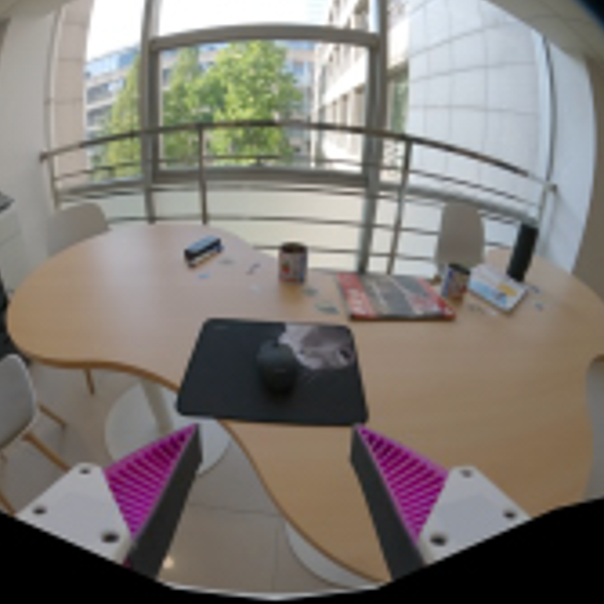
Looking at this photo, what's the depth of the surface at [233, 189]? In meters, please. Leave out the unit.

1.95

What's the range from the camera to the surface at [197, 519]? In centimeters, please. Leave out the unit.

88

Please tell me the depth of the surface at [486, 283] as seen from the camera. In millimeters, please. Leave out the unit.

874

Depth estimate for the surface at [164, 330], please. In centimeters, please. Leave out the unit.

59

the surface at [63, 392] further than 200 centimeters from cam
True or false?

False.

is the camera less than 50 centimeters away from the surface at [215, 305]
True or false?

False.

